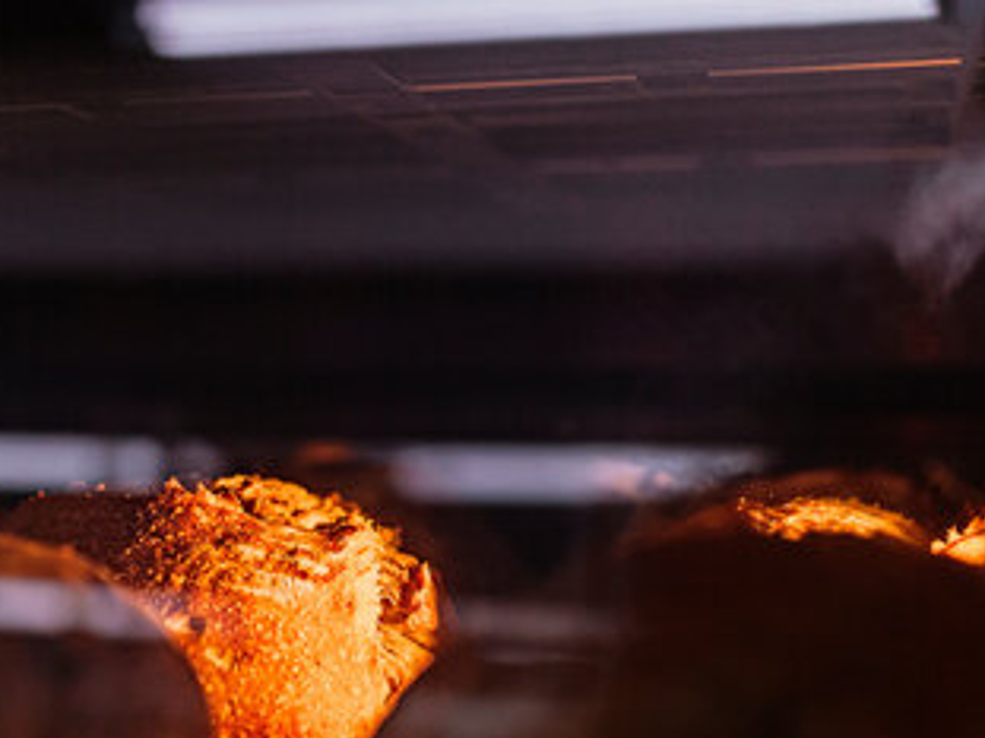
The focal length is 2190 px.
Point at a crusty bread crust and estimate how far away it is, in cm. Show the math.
Position in the image: (267, 609)
Edges: (45, 495), (397, 698)
Size in the image = √((397 − 45)² + (698 − 495)²) = 406 px
Real size ≈ 19.0 cm
Distance = focal length × real size ÷ size in the image = 2190 × 19.0 ÷ 406 = 102.5 cm
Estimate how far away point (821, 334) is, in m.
0.968
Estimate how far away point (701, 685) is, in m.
0.656
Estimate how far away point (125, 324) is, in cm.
97.4
